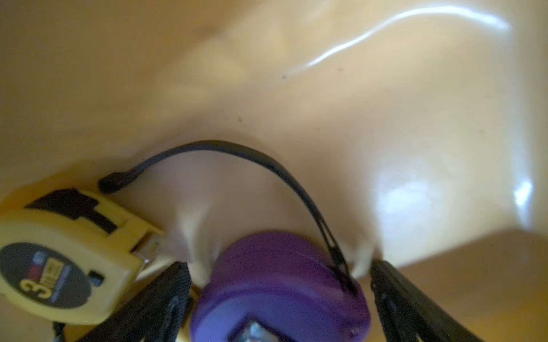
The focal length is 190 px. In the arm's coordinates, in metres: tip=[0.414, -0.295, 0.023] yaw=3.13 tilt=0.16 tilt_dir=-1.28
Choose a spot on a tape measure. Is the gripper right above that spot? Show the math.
Tape measure: pixel (59, 266)
Spot straight below the gripper: (275, 275)
Gap right in the picture ≈ -0.079 m
Gap up in the picture ≈ 0.023 m
Picture right, in the arm's axes = (cos(yaw), sin(yaw)) = (cos(3.13), sin(3.13)) = (-1.000, 0.012)
Picture up, in the arm's axes = (-sin(yaw), cos(yaw)) = (-0.012, -1.000)
Move = gap right * picture right + gap up * picture up = -0.079 * (-1.000, 0.012) + 0.023 * (-0.012, -1.000) = (0.079, -0.024) m
Target = tip + move = (0.414, -0.295) + (0.079, -0.024) = (0.493, -0.319) m
Distance to move = sqrt(0.079^2 + (-0.024)^2) = 0.083 m
Lined up (within 0.02 m)? 0.083 >= 0.02, so no
